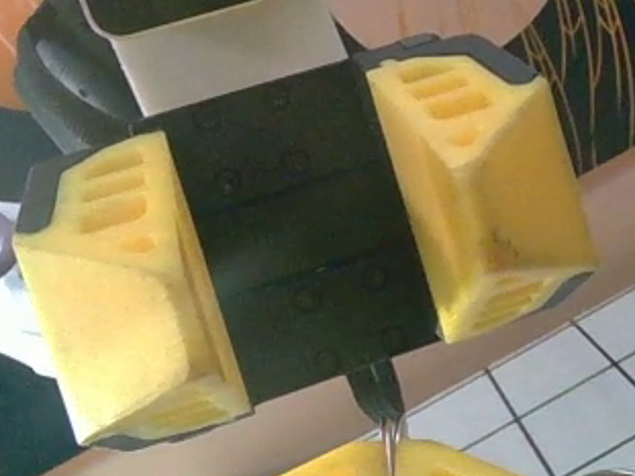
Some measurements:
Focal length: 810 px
Estimate depth: the surface at (11, 425). (Unit: cm)
around 86.2 centimetres

Which is the more distant of the surface at (593, 150) and the surface at (121, 82)?
the surface at (593, 150)

which is deeper the surface at (517, 329) or the surface at (96, 419)
the surface at (517, 329)

How much more depth does the surface at (344, 238) have than the surface at (180, 425) (cm)?
around 4.8 centimetres

How far off is the surface at (96, 419) from the surface at (593, 150) (cm)?
around 78.9 centimetres

how far the surface at (517, 329) from the surface at (121, 82)
(Unit: cm)
around 69.2 centimetres

